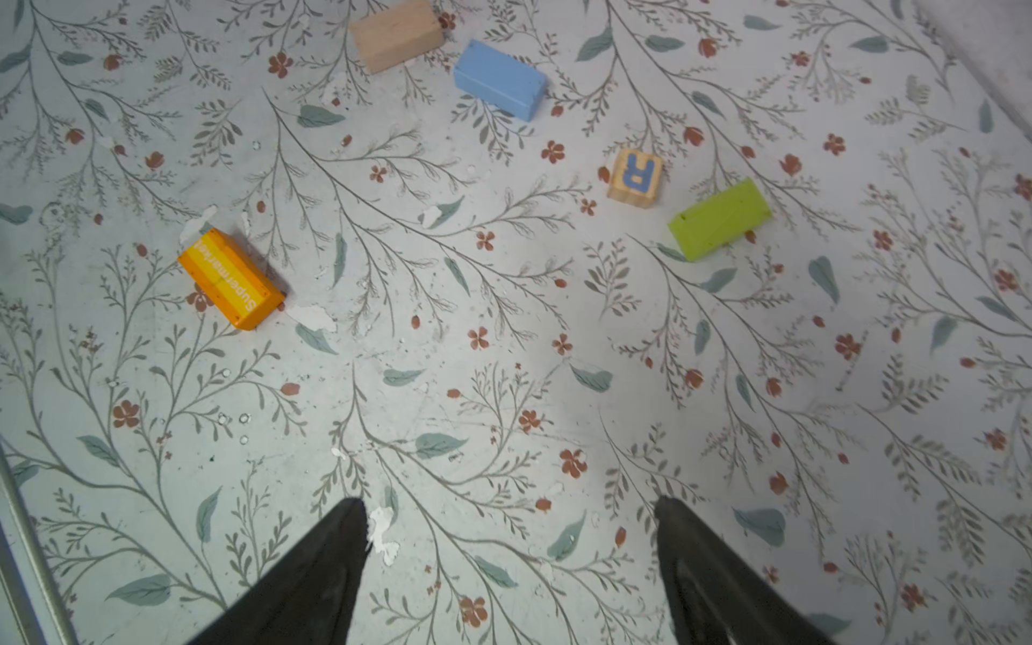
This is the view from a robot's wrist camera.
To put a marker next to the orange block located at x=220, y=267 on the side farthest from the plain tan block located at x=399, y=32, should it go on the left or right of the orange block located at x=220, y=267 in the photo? Left
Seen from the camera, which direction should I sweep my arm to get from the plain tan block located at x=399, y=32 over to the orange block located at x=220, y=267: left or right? Left
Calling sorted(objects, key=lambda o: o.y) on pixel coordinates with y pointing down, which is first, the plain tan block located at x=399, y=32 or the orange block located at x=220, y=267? The plain tan block
